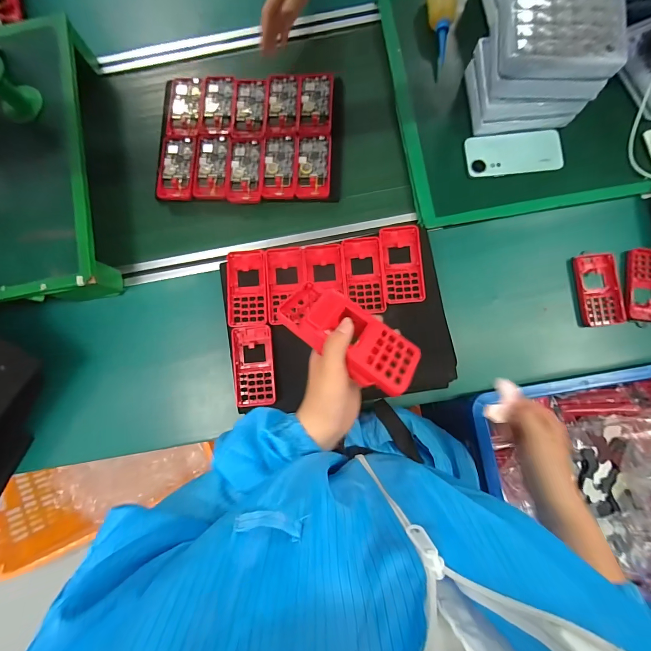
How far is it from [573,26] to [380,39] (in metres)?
0.331

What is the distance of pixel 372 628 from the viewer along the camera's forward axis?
157 millimetres

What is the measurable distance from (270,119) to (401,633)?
719mm

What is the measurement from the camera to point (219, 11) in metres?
0.894

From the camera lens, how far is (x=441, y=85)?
606 mm

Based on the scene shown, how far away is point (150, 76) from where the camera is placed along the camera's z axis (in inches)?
25.34

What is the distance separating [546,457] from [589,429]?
0.213m

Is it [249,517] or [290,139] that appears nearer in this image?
[249,517]

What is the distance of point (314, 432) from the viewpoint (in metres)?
0.313

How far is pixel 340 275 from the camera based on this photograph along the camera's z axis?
20.49 inches

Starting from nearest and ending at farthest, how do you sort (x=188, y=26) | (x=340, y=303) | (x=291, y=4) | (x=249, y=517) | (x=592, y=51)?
(x=249, y=517) < (x=340, y=303) < (x=592, y=51) < (x=291, y=4) < (x=188, y=26)

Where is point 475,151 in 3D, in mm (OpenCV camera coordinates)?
(264, -307, 578)

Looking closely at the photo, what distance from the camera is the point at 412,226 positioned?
0.522m

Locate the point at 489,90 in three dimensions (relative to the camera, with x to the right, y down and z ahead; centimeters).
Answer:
(25.9, -37.2, 51.7)

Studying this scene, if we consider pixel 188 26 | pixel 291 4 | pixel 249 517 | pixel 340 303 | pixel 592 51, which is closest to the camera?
pixel 249 517

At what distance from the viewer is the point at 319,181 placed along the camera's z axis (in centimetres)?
59.6

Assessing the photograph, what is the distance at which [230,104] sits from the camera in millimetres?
621

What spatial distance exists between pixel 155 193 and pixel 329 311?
49.1 cm

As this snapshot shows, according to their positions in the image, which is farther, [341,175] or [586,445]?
[341,175]

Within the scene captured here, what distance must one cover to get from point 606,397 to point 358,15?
0.850 meters

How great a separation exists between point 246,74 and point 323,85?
5.89 inches

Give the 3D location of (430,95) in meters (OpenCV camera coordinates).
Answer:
(0.195, -0.426, 0.607)

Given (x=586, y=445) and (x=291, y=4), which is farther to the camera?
(x=291, y=4)
